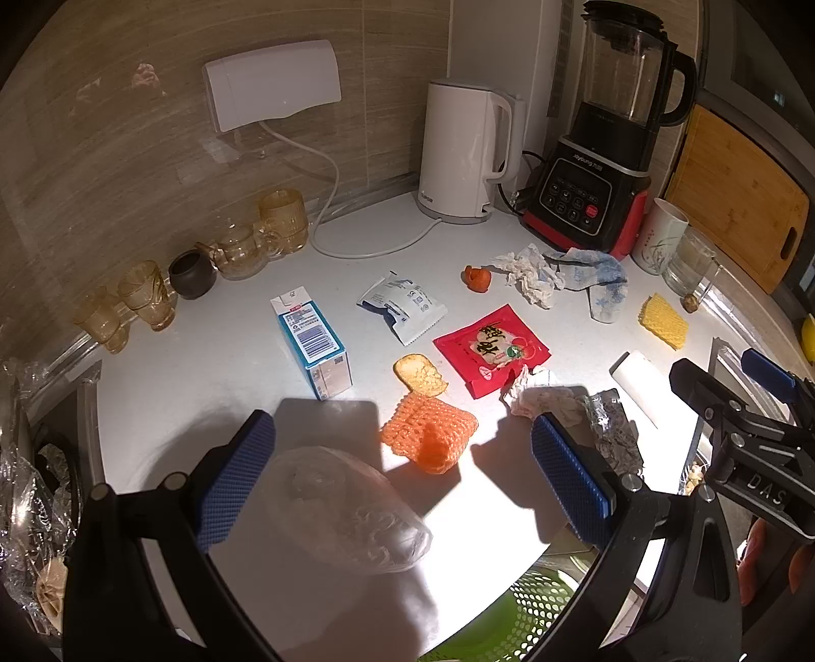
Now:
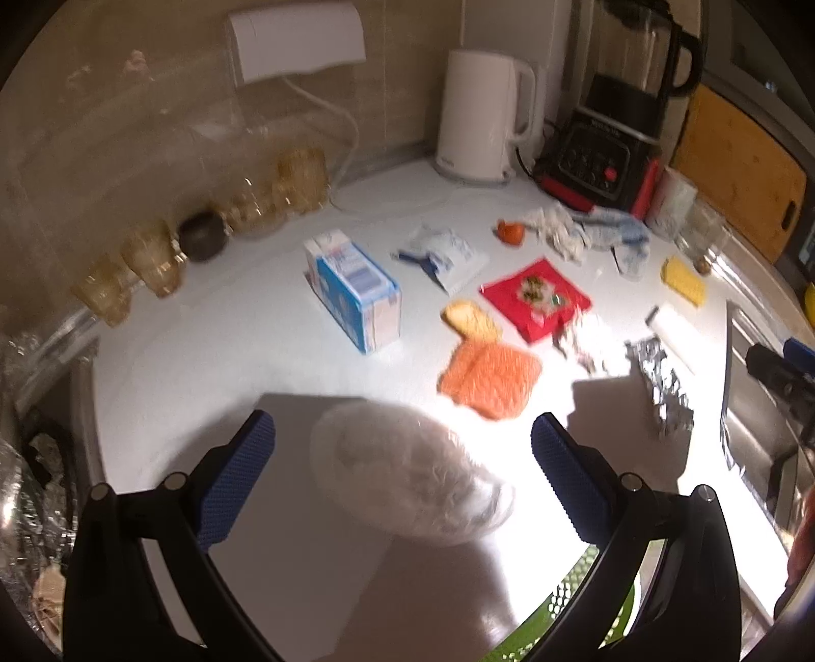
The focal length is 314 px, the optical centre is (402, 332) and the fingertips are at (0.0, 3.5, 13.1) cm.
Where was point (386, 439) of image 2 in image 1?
[326, 480]
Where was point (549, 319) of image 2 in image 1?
[500, 371]
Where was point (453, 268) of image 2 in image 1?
[408, 320]
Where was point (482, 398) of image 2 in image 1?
[414, 450]
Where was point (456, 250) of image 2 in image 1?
[413, 302]
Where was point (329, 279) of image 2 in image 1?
[288, 334]
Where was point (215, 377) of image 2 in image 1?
[197, 409]
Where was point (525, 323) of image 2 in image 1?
[472, 377]
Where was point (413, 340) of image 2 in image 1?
[363, 391]
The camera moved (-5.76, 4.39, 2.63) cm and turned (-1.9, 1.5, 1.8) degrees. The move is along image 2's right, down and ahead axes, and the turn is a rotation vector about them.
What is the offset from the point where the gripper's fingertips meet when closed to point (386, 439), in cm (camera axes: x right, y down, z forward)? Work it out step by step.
Match in image 1: (326, 480)
Lens distortion: too large to triangulate
Depth by eye ≈ 23.7 cm
Right of the camera ≈ -1.3 cm
Down from the camera ≈ 8.5 cm
Offset = (right, down, depth) - fingertips = (-1.3, 8.5, 23.7) - (0.0, 3.5, 13.1) = (-1.3, 5.0, 10.6) cm
Is that point where the fingertips would close? no
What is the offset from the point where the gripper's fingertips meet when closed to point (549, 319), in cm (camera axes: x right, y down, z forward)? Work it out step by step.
Match in image 1: (500, 371)
Lens distortion: too large to triangulate
Depth by eye ≈ 30.4 cm
Right of the camera ≈ 15.4 cm
Down from the camera ≈ -1.4 cm
Offset = (right, down, depth) - fingertips = (15.4, -1.4, 30.4) - (0.0, 3.5, 13.1) = (15.4, -4.9, 17.3) cm
Is that point where the fingertips would close? no
